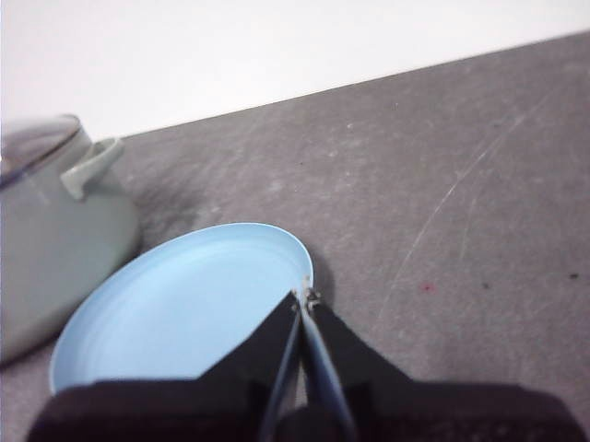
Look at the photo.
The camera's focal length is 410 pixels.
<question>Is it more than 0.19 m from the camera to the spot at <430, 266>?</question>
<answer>yes</answer>
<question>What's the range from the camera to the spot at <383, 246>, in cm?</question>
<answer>33.7</answer>
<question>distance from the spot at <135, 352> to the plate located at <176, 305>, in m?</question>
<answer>0.048</answer>
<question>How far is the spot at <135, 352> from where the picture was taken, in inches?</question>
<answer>12.1</answer>
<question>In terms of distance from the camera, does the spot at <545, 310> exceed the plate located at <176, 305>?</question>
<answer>no</answer>
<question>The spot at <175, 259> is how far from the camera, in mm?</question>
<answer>384</answer>
